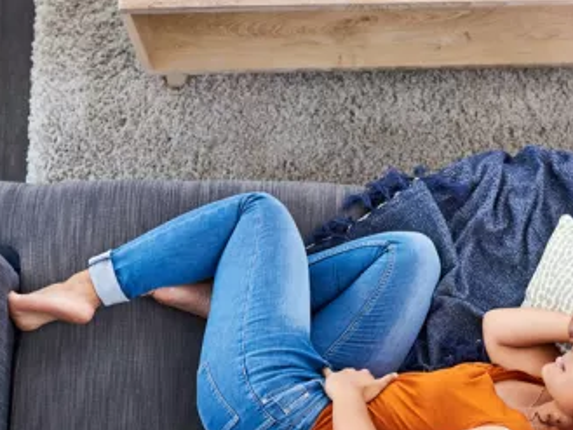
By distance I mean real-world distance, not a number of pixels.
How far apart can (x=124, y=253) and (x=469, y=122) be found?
104 cm

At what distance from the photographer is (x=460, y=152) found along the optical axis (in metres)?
2.63

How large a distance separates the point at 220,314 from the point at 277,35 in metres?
0.94

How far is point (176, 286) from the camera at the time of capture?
206 centimetres

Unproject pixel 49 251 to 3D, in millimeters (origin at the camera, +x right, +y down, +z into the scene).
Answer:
(-452, 71, 2103)

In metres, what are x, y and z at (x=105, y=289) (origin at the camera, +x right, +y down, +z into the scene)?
(-0.33, 0.14, 2.01)

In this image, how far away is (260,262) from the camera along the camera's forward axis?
1.94 meters

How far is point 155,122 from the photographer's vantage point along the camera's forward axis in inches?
107

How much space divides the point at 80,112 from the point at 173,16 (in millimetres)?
335

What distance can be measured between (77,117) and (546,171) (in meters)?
1.23

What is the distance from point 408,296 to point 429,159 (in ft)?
2.47

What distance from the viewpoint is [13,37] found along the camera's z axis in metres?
2.87

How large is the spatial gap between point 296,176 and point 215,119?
26 centimetres

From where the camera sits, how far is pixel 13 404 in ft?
6.70

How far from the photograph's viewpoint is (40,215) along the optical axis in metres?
2.11

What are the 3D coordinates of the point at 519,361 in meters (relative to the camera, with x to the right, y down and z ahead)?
(0.41, 0.26, 1.85)

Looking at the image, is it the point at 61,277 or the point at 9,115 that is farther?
the point at 9,115

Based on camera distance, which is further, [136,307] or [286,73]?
[286,73]

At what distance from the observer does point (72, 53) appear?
280 cm

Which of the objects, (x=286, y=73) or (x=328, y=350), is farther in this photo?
(x=286, y=73)

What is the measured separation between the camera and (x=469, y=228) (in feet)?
6.70
